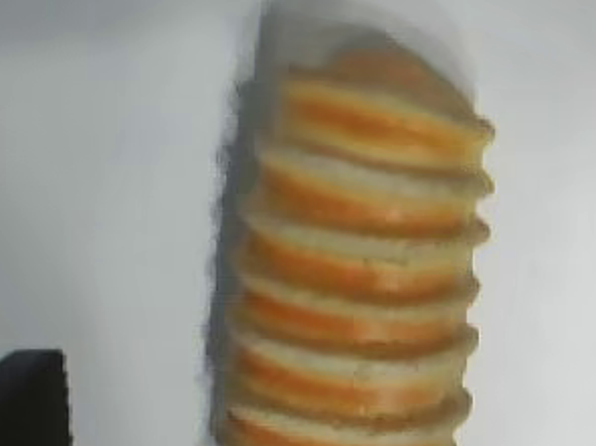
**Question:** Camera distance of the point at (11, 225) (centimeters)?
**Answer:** The depth of the point at (11, 225) is 23.4 centimeters.

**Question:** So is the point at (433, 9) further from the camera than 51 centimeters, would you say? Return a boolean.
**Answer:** false

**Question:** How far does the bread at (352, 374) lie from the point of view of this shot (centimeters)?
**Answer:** The bread at (352, 374) has a depth from the camera of 19.9 centimeters.

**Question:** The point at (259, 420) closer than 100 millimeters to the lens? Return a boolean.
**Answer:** false

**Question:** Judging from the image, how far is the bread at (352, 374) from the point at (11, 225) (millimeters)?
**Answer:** In the real scene, the bread at (352, 374) and the point at (11, 225) are separated by 86 millimeters, point to point.

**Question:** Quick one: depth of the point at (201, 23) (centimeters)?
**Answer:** Measured from the camera, the point at (201, 23) is 21.7 centimeters away.

